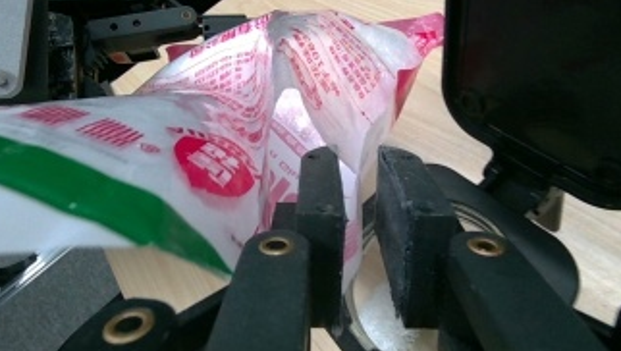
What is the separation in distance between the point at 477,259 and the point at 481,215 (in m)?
0.08

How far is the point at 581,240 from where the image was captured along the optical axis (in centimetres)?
20.3

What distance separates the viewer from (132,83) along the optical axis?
1.476 feet

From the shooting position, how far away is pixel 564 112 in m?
0.12

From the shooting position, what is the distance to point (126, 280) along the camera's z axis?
296 millimetres

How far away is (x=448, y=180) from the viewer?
0.507 ft

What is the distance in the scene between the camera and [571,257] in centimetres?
12.6

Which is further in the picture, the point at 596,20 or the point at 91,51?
the point at 91,51

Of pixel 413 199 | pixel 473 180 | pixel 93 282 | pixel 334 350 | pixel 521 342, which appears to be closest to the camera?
pixel 521 342

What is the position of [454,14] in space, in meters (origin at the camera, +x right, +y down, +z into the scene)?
(0.046, -0.051, 0.129)

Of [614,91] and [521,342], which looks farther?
[614,91]

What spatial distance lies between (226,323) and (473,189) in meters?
0.12

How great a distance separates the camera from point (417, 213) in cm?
7.7

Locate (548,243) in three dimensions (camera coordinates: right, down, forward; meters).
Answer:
(0.075, 0.021, 0.131)

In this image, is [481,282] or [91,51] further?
[91,51]

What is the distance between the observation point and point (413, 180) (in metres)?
0.09

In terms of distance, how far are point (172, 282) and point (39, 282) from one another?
1.26 meters

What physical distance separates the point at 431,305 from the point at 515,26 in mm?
83

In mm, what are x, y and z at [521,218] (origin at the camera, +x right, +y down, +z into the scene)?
(70, 14, 138)

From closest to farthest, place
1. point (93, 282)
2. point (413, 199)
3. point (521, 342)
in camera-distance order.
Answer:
1. point (521, 342)
2. point (413, 199)
3. point (93, 282)

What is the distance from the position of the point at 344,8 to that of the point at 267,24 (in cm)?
24.3

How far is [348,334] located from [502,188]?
7.5 centimetres

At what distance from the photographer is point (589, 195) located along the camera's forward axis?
123 millimetres
